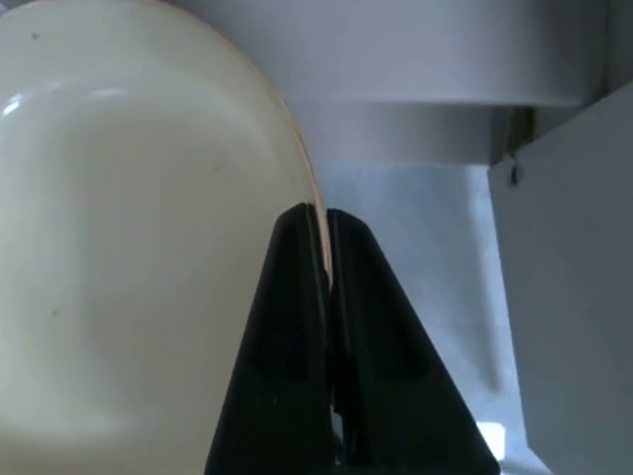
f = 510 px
Prompt: Is the spot at column 486, row 131 more distant from the camera than 94 centimetres?
A: No B: Yes
Response: A: No

Prompt: depth from camera for the spot at column 534, row 323
A: 62.0 centimetres B: 37.5 centimetres
Response: A: 62.0 centimetres

Prompt: Relative to the camera, is the spot at column 531, row 351 nearer than the spot at column 581, row 214?
A: Yes B: No
Response: B: No

Prompt: Work out how far the spot at column 605, row 362 is from the camera's viewpoint.
A: 45.5 centimetres B: 79.5 centimetres
Response: A: 45.5 centimetres

Prompt: How far away does the spot at column 415, row 132 sit from the point where this was shot?
A: 73.4 centimetres B: 160.6 centimetres
Response: A: 73.4 centimetres

Prompt: How far away does the spot at column 362, row 197 sit from the point where this was shot?
A: 187.8 centimetres B: 17.7 centimetres C: 38.9 centimetres D: 85.5 centimetres
Response: D: 85.5 centimetres

Prompt: Could you tell me how far apart the spot at column 415, row 132 and the spot at column 605, row 362 really are?
A: 39.7 centimetres B: 66.4 centimetres C: 111.1 centimetres
Response: A: 39.7 centimetres

Prompt: need distance the spot at column 531, row 351 to the spot at column 486, row 131
A: 30.3 centimetres B: 47.6 centimetres
Response: A: 30.3 centimetres

